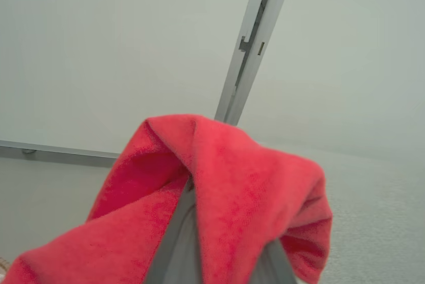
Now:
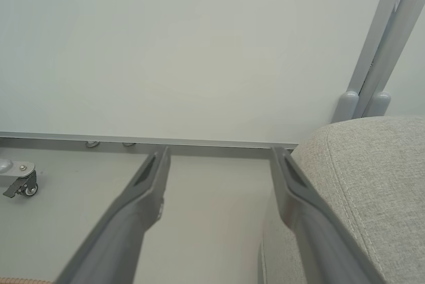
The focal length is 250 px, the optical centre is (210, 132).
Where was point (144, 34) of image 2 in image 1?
[56, 58]
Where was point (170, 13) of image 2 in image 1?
[80, 47]
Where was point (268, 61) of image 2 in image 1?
[156, 94]
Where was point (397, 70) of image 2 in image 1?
[244, 112]
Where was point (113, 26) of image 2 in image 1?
[29, 48]
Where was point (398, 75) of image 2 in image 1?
[245, 115]
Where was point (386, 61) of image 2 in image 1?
[236, 105]
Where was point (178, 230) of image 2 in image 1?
[66, 225]
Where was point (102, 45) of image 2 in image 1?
[16, 61]
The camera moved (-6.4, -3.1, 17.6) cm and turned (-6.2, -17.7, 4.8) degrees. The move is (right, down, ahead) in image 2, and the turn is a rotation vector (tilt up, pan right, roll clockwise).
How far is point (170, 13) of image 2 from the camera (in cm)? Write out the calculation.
Same point in image 1: (80, 47)
Lens distortion: small
With the camera's turn undone = (80, 47) rotated by (6.2, 17.7, -4.8) degrees = (157, 34)
Disparity in y = 34 - 13 = 21 px
Pixels from centre = 34 - 132 = -98 px
Depth = (focal length * move down - pixels from centre * move ahead) / disparity = (250 * (-3.1) - (-98) * 17.6) / 21 = (-775 - (-1724.8)) / 21 = 949.8 / 21 = 45.2 cm
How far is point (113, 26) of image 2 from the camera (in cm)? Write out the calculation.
Same point in image 1: (29, 48)
Lens distortion: too large to triangulate
Depth ~ 47.3 cm
